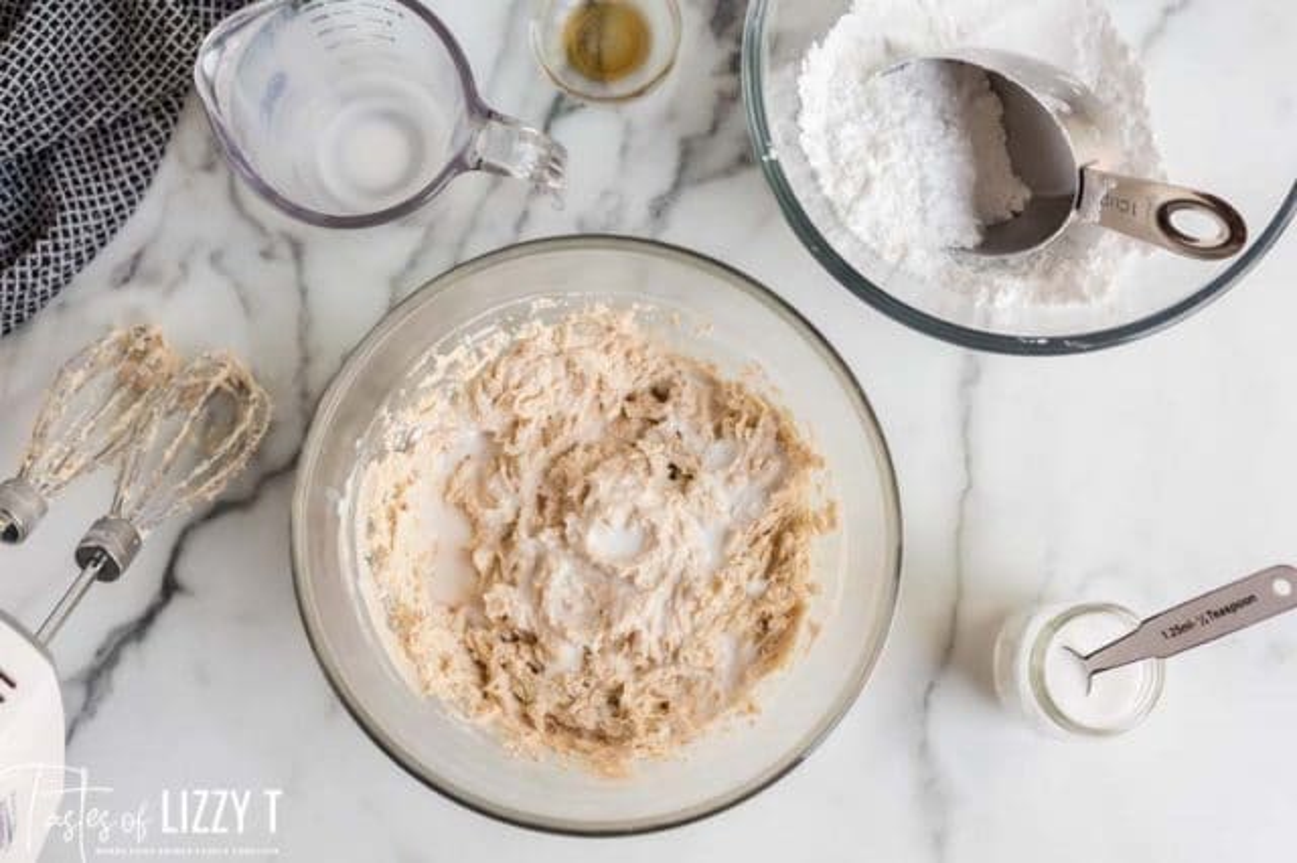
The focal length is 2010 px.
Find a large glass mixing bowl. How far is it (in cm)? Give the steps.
Pixel: (730, 347)
Endpoints: (298, 572), (894, 499)
Size in pixels = √((894 − 298)² + (572 − 499)²) = 600 px
Physical size ≈ 23.1 cm
Distance = focal length × physical size / size in pixels = 2010 × 23.1 / 600 = 77.4 cm
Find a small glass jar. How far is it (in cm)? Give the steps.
Pixel: (1062, 675)
Endpoints: (996, 643), (1156, 701)
Size in pixels = √((1156 − 996)² + (701 − 643)²) = 170 px
Physical size ≈ 6.6 cm
Distance = focal length × physical size / size in pixels = 2010 × 6.6 / 170 = 78.0 cm
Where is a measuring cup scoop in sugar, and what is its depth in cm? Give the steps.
Pixel: (1083, 167)
Endpoints: (912, 57), (1216, 260)
Size in pixels = √((1216 − 912)² + (260 − 57)²) = 366 px
Physical size ≈ 13.8 cm
Distance = focal length × physical size / size in pixels = 2010 × 13.8 / 366 = 75.8 cm
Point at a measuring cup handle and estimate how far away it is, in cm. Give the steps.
Pixel: (1160, 213)
Endpoints: (1083, 189), (1247, 240)
Size in pixels = √((1247 − 1083)² + (240 − 189)²) = 172 px
Physical size ≈ 6.3 cm
Distance = focal length × physical size / size in pixels = 2010 × 6.3 / 172 = 73.6 cm
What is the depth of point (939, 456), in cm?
80.0
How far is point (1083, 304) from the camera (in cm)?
76.3
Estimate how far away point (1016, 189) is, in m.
0.766
